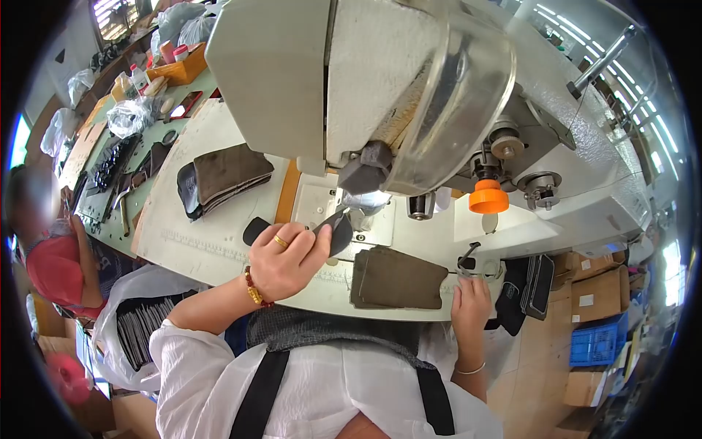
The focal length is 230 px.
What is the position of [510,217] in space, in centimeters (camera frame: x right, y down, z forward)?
(25.1, 0.7, 29.9)

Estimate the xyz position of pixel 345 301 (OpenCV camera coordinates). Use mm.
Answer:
(-18, 170, 408)

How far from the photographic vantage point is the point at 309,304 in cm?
39.8

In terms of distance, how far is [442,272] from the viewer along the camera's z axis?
0.445 m

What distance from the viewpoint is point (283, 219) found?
44.4 centimetres

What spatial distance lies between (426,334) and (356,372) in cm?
85.5

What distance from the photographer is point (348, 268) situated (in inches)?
17.18

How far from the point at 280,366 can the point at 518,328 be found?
1.895 ft

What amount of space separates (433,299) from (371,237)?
185 mm

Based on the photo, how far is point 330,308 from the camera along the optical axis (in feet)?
1.313

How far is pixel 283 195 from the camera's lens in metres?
0.460

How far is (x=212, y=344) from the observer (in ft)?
0.788

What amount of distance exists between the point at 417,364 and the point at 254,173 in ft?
1.442

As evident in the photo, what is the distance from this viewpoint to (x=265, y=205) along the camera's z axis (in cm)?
45.3

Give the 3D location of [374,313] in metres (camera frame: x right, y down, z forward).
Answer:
(0.039, 0.194, 0.405)

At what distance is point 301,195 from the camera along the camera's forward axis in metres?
0.462
